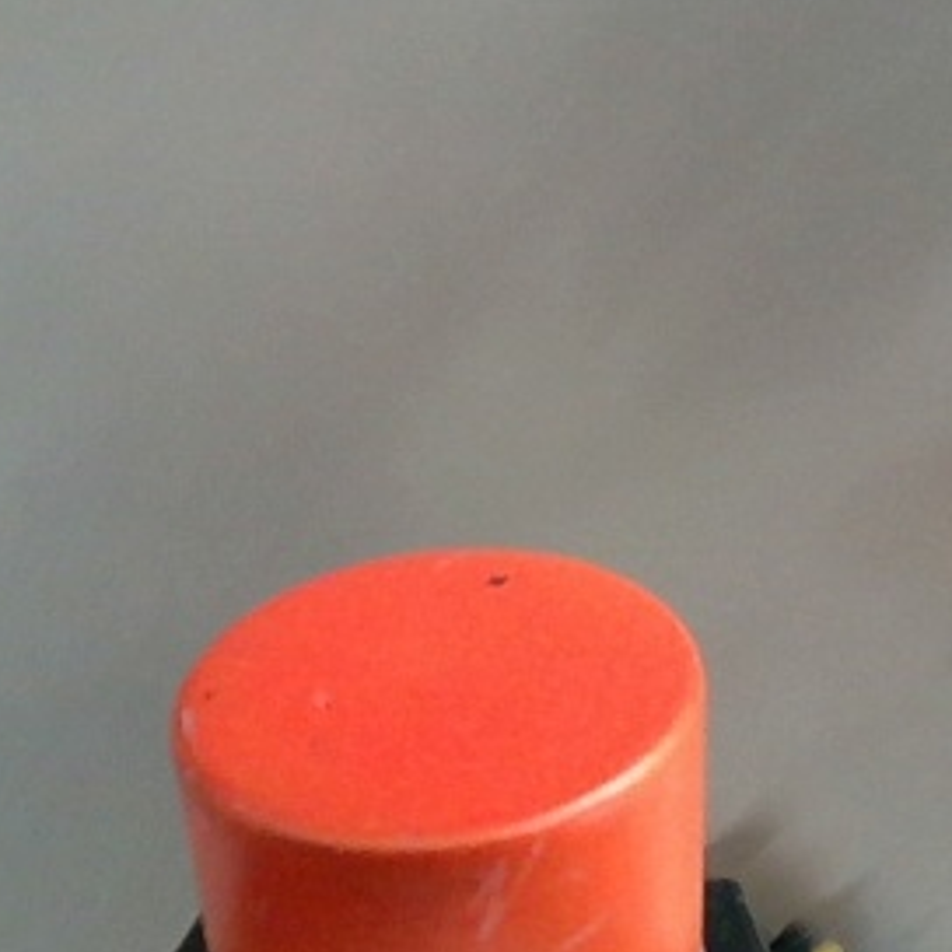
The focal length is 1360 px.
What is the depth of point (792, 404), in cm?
27.9
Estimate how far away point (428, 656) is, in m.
0.113
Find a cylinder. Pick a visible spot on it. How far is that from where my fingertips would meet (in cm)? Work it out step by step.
Where the fingertips would meet: pixel (485, 947), depth ≈ 16.4 cm
Cylinder: pixel (439, 750), depth ≈ 10.2 cm
Ahead = object depth − fingertip depth = 10.2 − 16.4 = -6.2 cm
Right of the fingertips ≈ 0.0 cm
Down from the fingertips ≈ -3.8 cm
Total distance = √(ahead² + right² + down²) = √((-6.2)² + 0.0² + (-3.8)²) = 7.3 cm
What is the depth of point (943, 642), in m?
0.310
